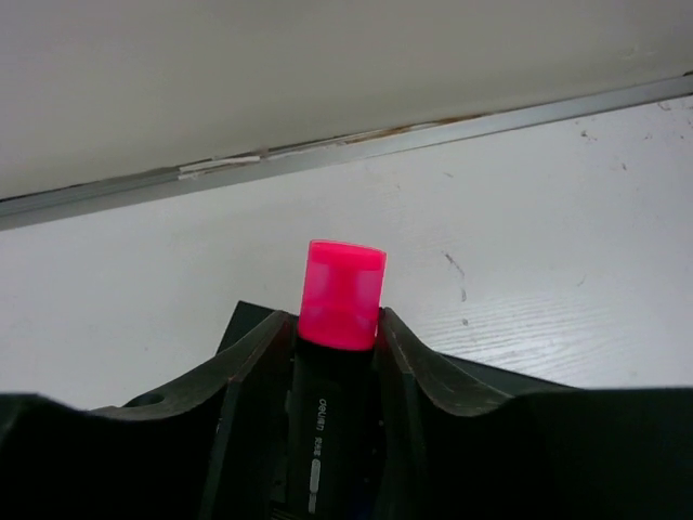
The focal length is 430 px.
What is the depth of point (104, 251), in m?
0.38
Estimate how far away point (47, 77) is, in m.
0.33
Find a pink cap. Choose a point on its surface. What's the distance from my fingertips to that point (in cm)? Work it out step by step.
Where the fingertips would meet: pixel (333, 318), depth ≈ 14.9 cm
Pink cap: pixel (342, 286), depth ≈ 13.2 cm
Forward = object depth - fingertip depth = 13.2 - 14.9 = -1.7 cm
Right of the fingertips ≈ 0.3 cm
Down from the fingertips ≈ -1.2 cm
Distance = √(forward² + right² + down²) = √((-1.7)² + 0.3² + (-1.2)²) = 2.1 cm
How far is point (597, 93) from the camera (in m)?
0.43
